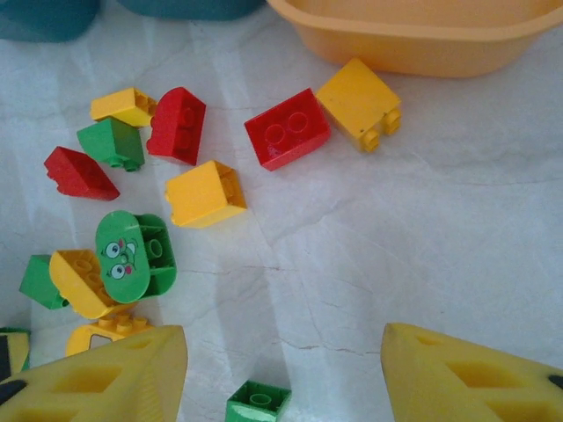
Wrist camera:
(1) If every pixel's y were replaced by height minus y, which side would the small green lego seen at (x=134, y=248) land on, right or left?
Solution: left
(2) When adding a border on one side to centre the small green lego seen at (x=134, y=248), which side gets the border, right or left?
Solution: left
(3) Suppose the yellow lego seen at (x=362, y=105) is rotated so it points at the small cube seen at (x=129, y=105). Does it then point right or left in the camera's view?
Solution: left
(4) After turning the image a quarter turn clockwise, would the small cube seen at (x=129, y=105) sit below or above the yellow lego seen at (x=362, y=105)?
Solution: above
